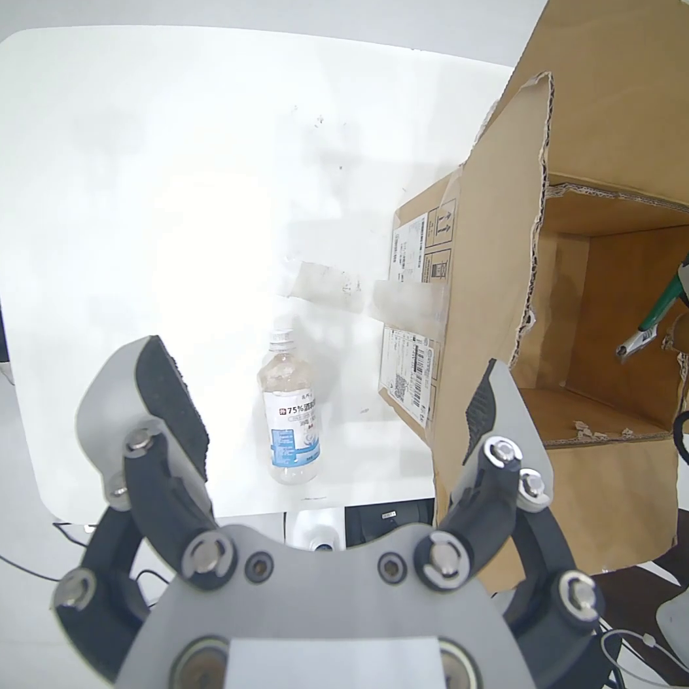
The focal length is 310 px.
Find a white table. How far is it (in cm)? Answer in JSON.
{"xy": [149, 228], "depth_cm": 34.6}
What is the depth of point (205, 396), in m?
0.394
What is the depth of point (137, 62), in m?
0.312
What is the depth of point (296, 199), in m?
0.364
